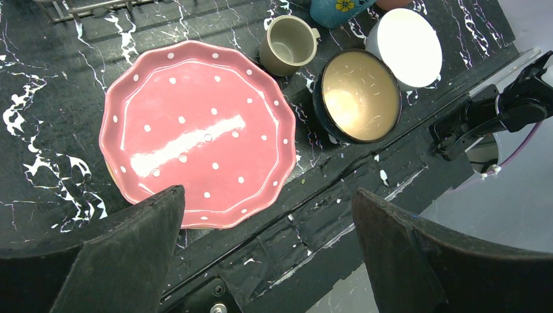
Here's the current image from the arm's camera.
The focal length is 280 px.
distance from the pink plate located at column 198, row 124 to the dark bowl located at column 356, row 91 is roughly 23.3 cm
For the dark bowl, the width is 11.9 cm.
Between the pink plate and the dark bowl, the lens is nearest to the pink plate.
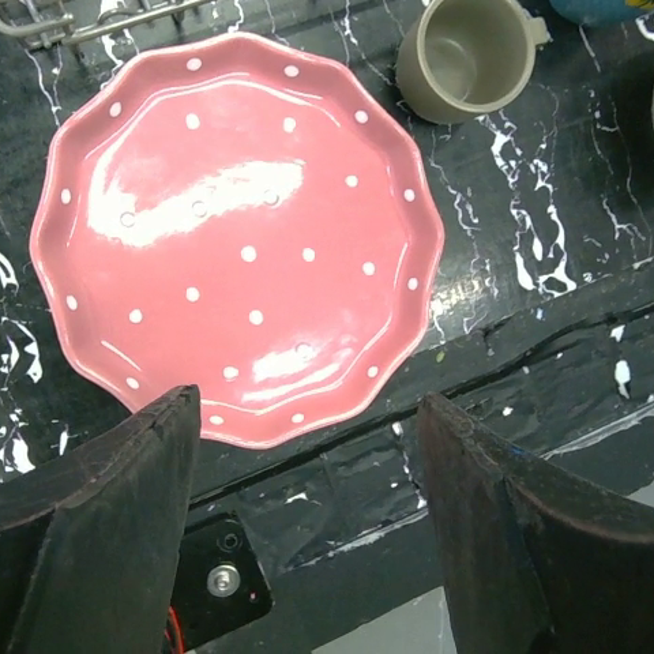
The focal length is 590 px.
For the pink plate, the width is 19.1 cm.
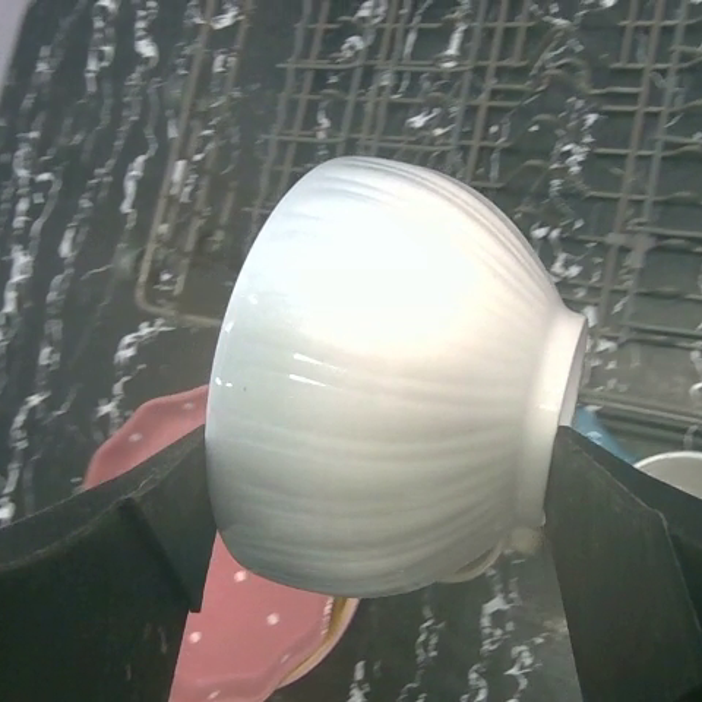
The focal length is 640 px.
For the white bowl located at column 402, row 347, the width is 7.2 cm.
